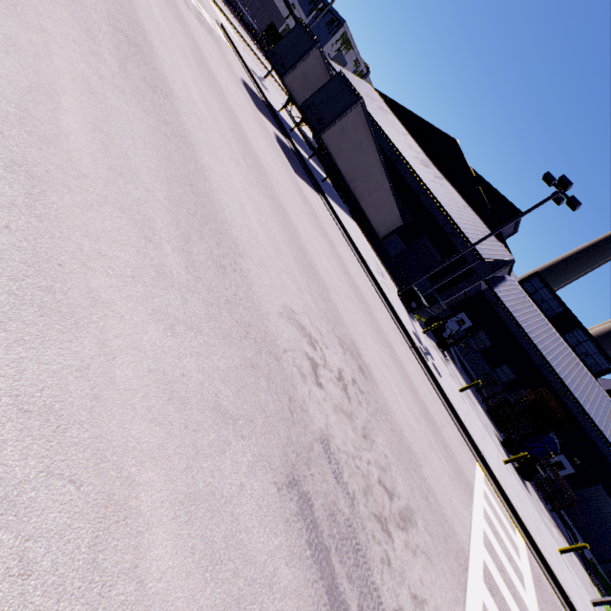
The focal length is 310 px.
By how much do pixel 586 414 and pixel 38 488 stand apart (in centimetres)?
2922

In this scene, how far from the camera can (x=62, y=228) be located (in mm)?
3045

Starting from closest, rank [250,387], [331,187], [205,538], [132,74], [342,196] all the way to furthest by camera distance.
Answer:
1. [205,538]
2. [250,387]
3. [132,74]
4. [331,187]
5. [342,196]

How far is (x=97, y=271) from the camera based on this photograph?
3.10 meters

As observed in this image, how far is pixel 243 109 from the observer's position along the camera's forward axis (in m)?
13.8

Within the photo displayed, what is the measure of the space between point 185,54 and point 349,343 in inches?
457

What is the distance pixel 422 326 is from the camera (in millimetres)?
21250

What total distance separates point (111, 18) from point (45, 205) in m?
7.29

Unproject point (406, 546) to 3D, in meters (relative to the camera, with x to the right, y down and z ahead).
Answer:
(1.59, 3.79, 4.81)

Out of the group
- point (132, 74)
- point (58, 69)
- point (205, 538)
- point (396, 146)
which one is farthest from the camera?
point (396, 146)

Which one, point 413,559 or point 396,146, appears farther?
point 396,146

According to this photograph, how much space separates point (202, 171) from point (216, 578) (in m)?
6.63

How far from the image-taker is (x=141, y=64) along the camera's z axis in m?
7.07

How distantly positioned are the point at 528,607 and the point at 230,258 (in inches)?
439

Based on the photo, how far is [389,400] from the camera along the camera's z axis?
7957mm

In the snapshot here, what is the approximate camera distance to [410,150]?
26047 mm

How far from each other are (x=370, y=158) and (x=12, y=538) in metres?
21.7

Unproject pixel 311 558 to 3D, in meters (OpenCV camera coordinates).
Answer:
(0.07, 2.69, 3.25)

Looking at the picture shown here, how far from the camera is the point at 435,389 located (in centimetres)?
1321

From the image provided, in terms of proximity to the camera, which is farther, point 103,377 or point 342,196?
point 342,196

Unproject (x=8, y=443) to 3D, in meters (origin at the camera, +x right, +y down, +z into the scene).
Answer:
(-1.85, 0.86, 1.90)

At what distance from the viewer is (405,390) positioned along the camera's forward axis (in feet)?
31.4

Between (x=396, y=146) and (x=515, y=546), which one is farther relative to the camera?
(x=396, y=146)
